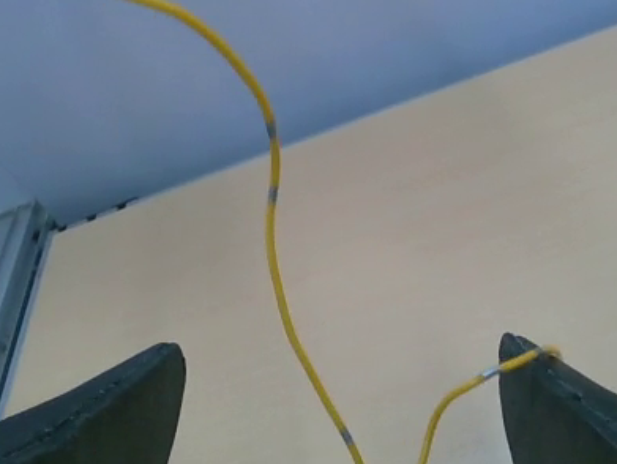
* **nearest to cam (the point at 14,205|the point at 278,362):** the point at 278,362
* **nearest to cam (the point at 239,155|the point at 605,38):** the point at 605,38
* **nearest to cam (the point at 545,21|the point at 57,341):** the point at 57,341
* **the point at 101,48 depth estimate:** 507 millimetres
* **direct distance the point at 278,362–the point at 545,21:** 372 millimetres
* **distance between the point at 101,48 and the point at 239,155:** 139 millimetres
